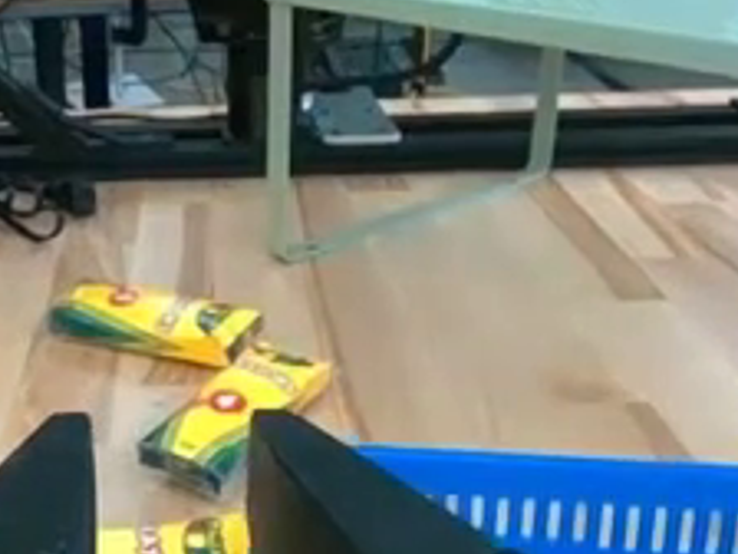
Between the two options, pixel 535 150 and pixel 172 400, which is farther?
pixel 535 150

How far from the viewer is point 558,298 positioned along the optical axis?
56.8 cm

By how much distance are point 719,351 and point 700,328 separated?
2.2 cm

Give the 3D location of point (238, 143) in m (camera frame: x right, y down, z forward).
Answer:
(-0.090, -0.091, 0.735)

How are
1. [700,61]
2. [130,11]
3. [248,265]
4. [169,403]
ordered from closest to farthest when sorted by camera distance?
[700,61]
[169,403]
[248,265]
[130,11]

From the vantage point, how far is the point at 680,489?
0.325 metres

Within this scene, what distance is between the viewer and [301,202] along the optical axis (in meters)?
0.681

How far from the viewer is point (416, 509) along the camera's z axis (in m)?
0.084

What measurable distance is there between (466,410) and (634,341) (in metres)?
0.105

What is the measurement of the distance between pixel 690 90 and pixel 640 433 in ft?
1.559

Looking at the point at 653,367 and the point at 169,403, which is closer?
the point at 169,403

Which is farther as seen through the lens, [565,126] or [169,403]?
[565,126]

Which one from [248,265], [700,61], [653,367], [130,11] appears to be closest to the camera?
[700,61]

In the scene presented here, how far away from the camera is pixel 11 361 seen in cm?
47.8

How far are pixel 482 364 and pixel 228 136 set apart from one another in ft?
1.016

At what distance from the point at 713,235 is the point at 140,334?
34.0 cm

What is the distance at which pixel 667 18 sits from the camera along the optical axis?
0.432m

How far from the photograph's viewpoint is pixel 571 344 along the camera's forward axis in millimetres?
523

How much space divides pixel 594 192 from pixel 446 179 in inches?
3.49

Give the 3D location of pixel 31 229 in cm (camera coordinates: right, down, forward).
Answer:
(-20.2, -2.9, 61.9)

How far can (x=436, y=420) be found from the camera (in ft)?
1.489

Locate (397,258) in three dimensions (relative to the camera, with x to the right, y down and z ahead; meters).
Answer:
(0.012, -0.010, 0.603)

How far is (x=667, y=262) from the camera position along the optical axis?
61.8 centimetres
